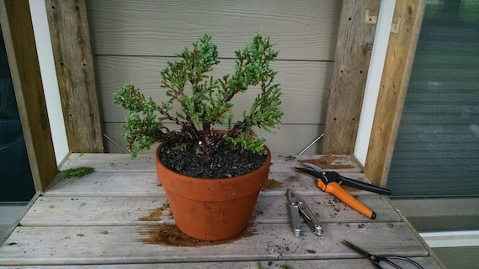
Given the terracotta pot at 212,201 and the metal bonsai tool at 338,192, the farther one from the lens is the metal bonsai tool.
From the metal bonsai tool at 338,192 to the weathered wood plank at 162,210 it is 32.8 cm.
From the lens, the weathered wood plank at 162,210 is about 91.0 cm away.
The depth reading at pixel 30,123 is 92.0 cm.
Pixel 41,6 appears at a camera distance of 101.1 cm.
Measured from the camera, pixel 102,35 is 106.2 cm away.
